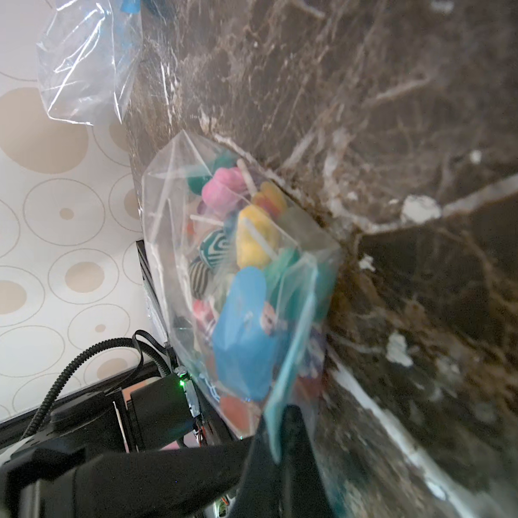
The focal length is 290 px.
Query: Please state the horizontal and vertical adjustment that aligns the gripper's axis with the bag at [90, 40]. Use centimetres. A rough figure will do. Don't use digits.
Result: Left by fourteen centimetres, up by twelve centimetres
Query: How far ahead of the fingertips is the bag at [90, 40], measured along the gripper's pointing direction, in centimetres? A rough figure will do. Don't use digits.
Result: Eighteen centimetres
